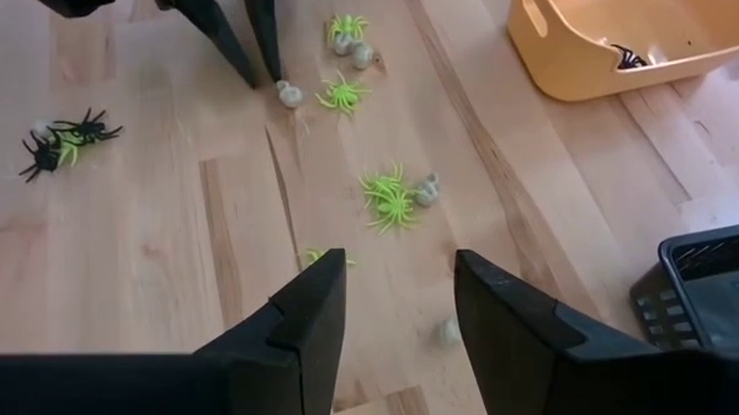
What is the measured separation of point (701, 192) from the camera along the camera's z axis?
23.6 cm

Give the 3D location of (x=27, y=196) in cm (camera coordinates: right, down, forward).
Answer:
(-19.9, -0.6, 23.1)

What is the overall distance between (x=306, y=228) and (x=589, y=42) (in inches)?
7.04

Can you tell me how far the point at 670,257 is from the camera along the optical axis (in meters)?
0.17

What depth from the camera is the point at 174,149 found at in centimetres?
24.4

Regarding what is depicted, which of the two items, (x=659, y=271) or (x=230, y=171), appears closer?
(x=659, y=271)

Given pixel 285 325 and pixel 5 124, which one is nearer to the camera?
pixel 285 325

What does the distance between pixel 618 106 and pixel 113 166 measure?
1.052 ft

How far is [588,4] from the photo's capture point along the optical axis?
28.6 cm

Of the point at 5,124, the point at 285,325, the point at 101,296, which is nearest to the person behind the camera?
the point at 285,325

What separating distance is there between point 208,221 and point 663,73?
0.28 metres

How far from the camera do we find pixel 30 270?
214 mm

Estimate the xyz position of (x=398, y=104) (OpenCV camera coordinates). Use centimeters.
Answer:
(1.9, -6.7, 25.8)

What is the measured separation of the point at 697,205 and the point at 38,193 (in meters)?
0.39

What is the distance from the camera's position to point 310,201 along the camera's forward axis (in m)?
0.23

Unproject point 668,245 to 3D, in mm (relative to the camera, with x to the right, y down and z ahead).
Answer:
(126, 16, 167)

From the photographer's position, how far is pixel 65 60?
0.881 feet

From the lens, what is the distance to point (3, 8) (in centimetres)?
28.6

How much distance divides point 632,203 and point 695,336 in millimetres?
92

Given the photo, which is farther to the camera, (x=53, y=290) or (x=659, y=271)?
(x=53, y=290)

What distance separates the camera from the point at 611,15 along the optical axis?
28.4 cm

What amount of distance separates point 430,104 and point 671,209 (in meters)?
0.16

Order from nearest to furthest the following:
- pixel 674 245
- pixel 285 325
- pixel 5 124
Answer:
1. pixel 285 325
2. pixel 674 245
3. pixel 5 124
